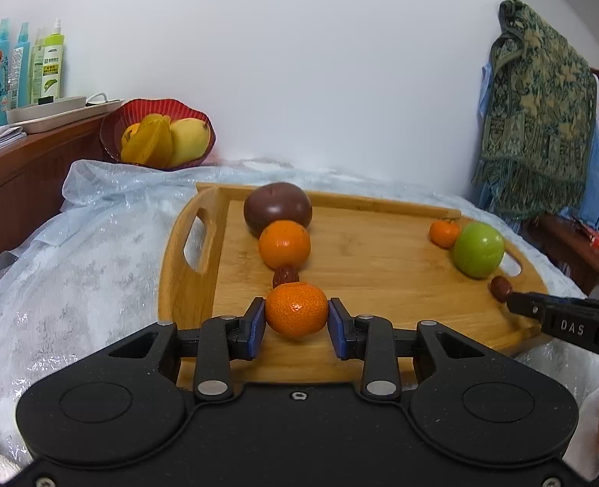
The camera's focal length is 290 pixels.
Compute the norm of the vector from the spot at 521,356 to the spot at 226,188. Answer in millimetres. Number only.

361

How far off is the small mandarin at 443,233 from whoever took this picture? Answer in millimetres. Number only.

310

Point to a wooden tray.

377,262

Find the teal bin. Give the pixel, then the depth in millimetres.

no teal bin in this image

